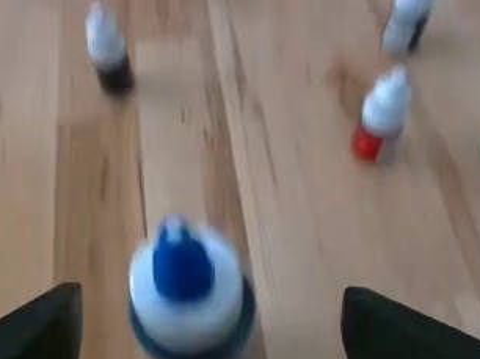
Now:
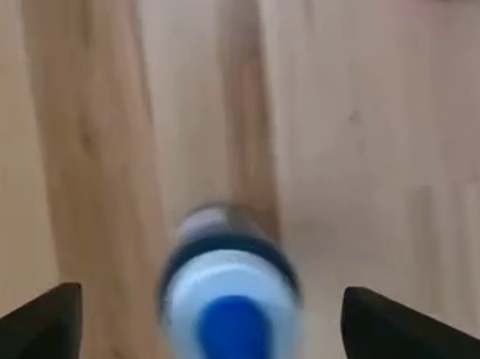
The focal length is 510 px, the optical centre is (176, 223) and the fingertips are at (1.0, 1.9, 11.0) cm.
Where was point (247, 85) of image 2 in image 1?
[228, 225]
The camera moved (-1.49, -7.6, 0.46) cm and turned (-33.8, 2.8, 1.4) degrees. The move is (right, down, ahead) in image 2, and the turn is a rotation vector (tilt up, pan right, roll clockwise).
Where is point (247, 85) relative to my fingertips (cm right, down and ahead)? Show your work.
In image 1: (228, 225)
Lens distortion: small
With the camera's turn undone = (228, 225) rotated by (33.8, -2.8, -1.4) degrees = (206, -116)
Parallax in y = -116 - 85 = -201 px
Pixels from centre = -116 - 223 = -339 px
Depth = (focal length · move down - pixels from centre · move ahead) / parallax = (510 · (-7.6) - (-339) · 0.46) / (-201) = (-3876 - (-155.94)) / (-201) = -3720.06 / (-201) = 18.5 cm
Right of the camera = (x - centre x) · depth / focal length = (247 - 176) · 18.5 / 510 = 2.6 cm
Down from the camera = (y - centre y) · depth / focal length = (85 - 223) · 18.5 / 510 = -5.0 cm
From the fingertips = (right, down, depth) - fingertips = (2.6, -5.0, 18.5) - (1.0, 1.9, 11.0) = (1.6, -6.9, 7.5) cm
Between the fingers? no
